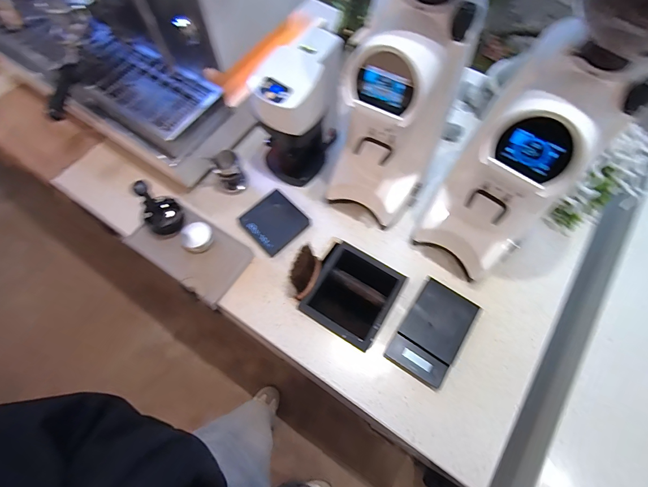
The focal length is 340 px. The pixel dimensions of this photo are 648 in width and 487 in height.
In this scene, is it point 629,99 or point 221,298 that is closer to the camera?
point 629,99

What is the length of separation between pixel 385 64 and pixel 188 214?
1.638 feet

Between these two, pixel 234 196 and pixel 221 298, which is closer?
pixel 221 298

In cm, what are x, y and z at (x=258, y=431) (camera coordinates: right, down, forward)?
(-15.4, 44.0, 80.1)

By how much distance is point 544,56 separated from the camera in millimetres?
469

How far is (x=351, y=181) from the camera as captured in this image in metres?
0.744

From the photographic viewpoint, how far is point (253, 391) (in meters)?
1.315

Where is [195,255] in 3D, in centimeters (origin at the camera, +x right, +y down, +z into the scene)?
(-27.9, 2.5, 74.2)

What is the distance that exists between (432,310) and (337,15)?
753 mm

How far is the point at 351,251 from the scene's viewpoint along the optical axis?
29.57 inches

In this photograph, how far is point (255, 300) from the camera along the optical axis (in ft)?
2.343

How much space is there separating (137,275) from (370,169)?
4.310ft

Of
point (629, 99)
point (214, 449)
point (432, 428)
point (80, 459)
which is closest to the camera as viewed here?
point (80, 459)

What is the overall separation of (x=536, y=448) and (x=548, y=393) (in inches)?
4.42

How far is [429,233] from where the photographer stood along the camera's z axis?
72.3cm

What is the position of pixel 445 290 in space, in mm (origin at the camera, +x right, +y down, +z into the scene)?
(246, 95, 695)

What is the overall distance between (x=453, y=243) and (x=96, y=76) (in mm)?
842

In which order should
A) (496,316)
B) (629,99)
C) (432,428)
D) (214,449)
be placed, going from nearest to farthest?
(629,99), (214,449), (432,428), (496,316)

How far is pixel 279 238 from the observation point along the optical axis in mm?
757

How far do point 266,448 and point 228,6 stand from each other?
2.979ft

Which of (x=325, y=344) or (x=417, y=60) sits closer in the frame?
(x=417, y=60)

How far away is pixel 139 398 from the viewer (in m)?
1.328

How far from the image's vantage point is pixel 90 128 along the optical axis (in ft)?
2.853
